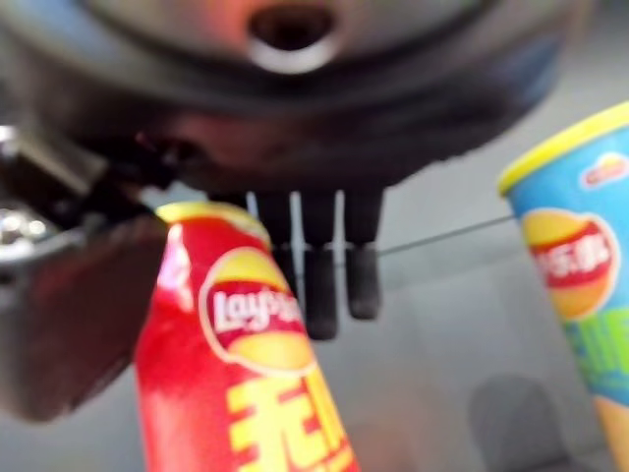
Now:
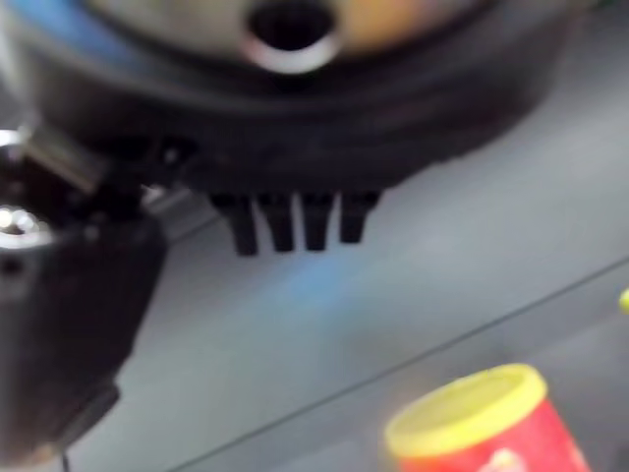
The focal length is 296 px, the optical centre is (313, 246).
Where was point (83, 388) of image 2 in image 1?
on the gripper
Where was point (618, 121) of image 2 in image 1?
[553, 92]
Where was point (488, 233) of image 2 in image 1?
hidden
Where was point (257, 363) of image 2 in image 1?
hidden
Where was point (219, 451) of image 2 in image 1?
hidden
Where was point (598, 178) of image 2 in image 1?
[518, 141]
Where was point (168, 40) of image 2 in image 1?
on the gripper
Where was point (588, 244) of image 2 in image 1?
[491, 199]
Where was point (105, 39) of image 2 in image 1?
on the gripper
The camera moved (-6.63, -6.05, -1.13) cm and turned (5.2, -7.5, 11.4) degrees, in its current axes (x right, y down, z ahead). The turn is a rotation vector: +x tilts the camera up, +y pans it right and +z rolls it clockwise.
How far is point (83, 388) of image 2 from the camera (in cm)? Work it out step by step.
Match in image 1: it moves with the camera, so can't triangulate
Estimated depth ≈ 7.8 cm
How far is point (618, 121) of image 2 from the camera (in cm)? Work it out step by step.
Match in image 1: (553, 92)
Lens distortion: small
Corrected for the turn = (553, 92) rotated by (-5.2, 7.5, -11.4) degrees = (573, 59)
Shift in y = 59 − 121 = -62 px
Pixels from centre = 59 − 246 = -187 px
Depth = (focal length × move down − pixels from centre × move ahead) ÷ shift = (296 × (-6.05) − (-187) × (-1.13)) ÷ (-62) = (-1790.8 − 211.31) ÷ (-62) = -2002.11 ÷ (-62) = 32.3 cm
